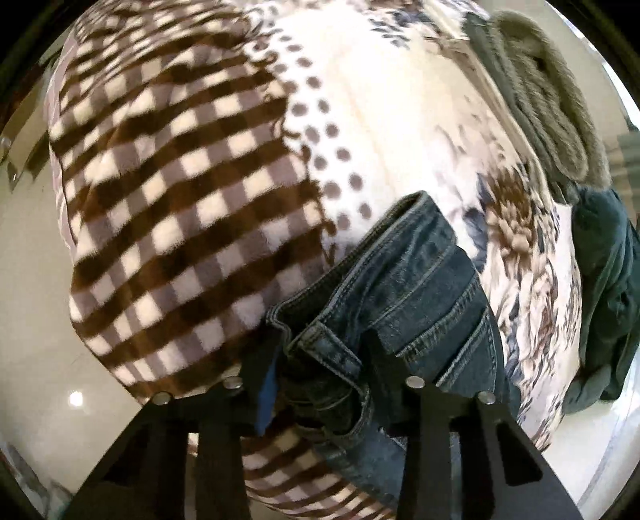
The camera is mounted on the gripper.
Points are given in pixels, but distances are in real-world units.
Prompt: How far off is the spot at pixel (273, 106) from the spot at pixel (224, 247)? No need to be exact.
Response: Straight line: 0.09 metres.

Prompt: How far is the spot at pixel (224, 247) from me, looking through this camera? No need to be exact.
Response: 0.12 metres, roughly.

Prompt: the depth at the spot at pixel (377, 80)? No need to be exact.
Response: It's about 0.15 metres away.

